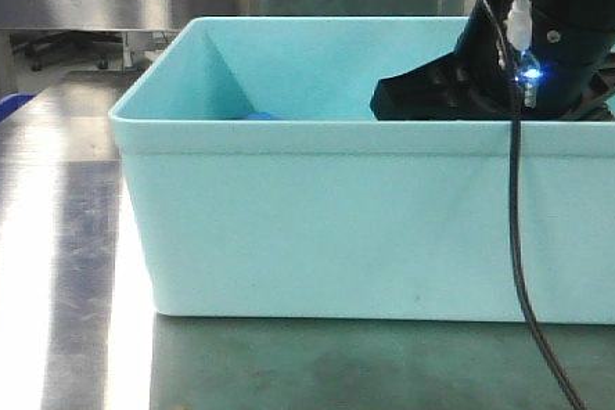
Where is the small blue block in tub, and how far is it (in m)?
(255, 114), 0.514 m
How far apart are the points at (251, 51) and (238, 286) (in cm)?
23.9
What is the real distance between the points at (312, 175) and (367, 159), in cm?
2.4
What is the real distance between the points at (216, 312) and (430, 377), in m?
0.107
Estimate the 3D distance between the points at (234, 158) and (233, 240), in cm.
4.0
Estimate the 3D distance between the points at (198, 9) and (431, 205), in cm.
50.1
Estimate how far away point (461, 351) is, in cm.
32.1
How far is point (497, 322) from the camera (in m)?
0.316
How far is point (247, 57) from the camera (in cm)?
50.2
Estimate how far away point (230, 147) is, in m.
0.280
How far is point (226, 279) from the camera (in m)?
0.310
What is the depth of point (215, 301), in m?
0.315
